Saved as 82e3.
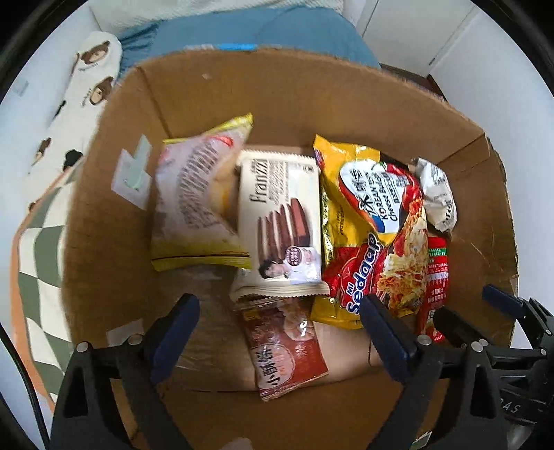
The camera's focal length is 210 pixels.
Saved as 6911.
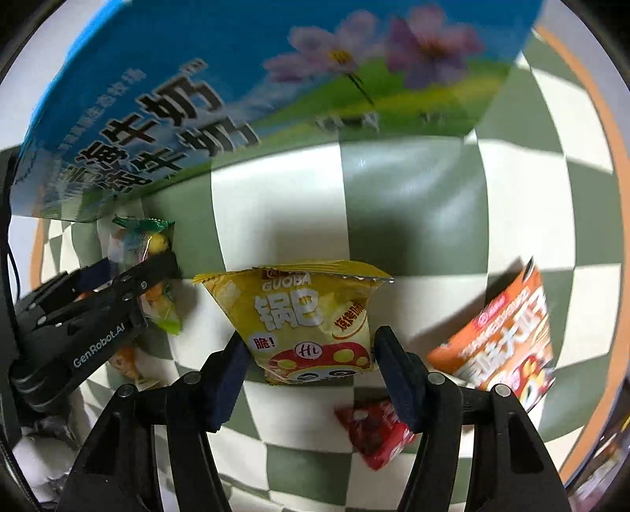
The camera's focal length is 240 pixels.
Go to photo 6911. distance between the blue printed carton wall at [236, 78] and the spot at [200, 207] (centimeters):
11.8
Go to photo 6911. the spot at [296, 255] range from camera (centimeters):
14.9
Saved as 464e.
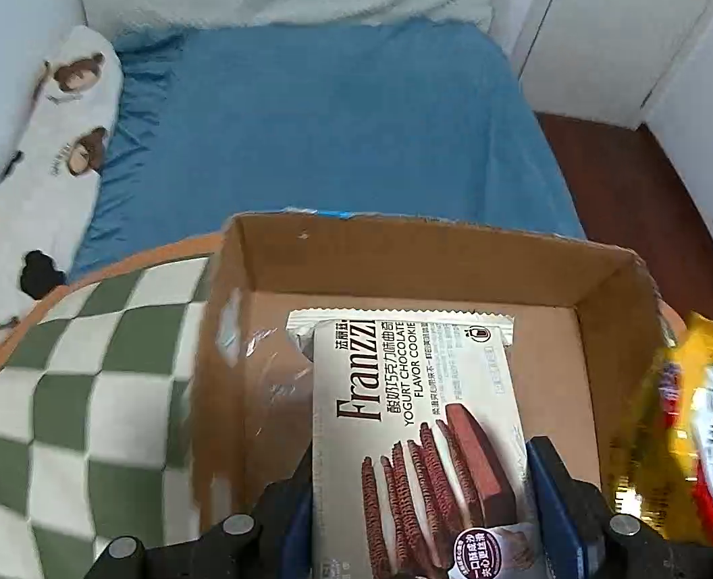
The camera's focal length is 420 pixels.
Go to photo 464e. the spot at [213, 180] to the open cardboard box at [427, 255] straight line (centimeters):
70.6
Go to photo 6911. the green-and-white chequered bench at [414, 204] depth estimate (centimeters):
13.0
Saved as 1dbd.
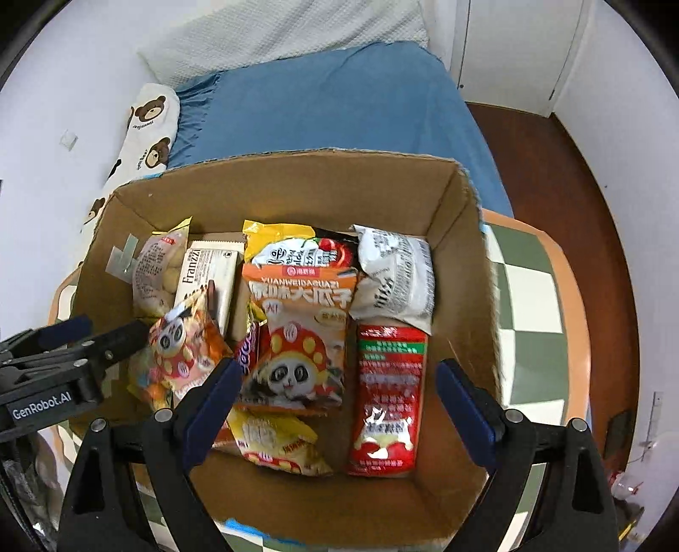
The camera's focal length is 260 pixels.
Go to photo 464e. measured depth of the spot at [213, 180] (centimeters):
85.7
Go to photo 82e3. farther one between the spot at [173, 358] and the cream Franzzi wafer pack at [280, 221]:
cream Franzzi wafer pack at [280, 221]
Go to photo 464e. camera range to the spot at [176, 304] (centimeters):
35.2
